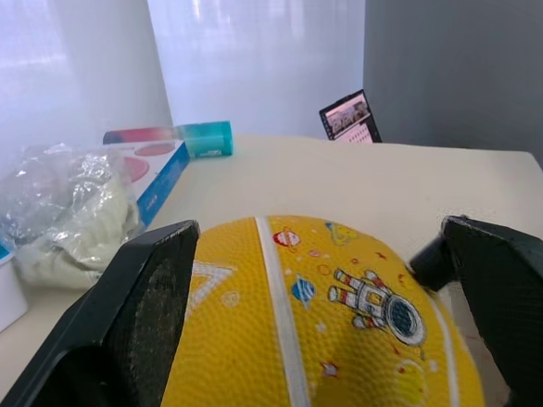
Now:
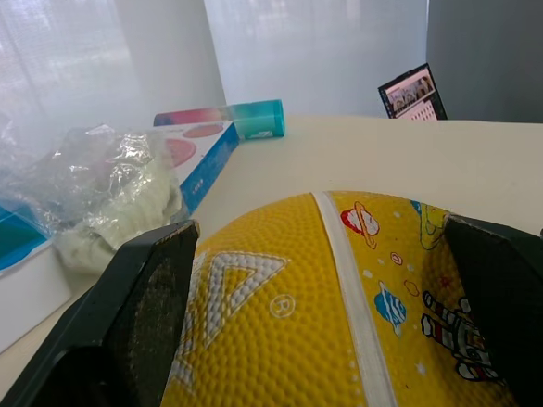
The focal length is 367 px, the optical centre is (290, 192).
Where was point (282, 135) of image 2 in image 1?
[230, 154]
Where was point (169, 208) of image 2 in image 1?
[127, 222]
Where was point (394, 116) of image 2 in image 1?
[333, 137]
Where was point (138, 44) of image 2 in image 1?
[86, 60]
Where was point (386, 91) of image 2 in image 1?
[326, 114]
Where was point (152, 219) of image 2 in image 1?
[112, 233]
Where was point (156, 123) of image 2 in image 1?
[105, 141]
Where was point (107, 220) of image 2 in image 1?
[69, 234]
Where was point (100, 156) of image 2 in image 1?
[62, 174]
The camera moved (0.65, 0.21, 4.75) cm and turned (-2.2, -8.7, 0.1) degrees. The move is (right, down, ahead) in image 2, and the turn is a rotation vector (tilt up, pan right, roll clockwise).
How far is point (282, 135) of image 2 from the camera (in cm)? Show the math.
Same point in image 1: (230, 154)
Lens distortion: small
With the camera's turn undone = (230, 154) rotated by (2.2, 8.7, -0.1) degrees = (286, 140)
Disparity in y = 140 − 135 = 5 px, too small to triangulate
Depth ≈ 63.2 cm
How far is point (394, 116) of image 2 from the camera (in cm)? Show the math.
Same point in image 1: (333, 137)
Lens distortion: small
With the camera's turn undone = (333, 137) rotated by (2.2, 8.7, -0.1) degrees = (391, 120)
Disparity in y = 120 − 116 = 4 px, too small to triangulate
Depth ≈ 85.4 cm
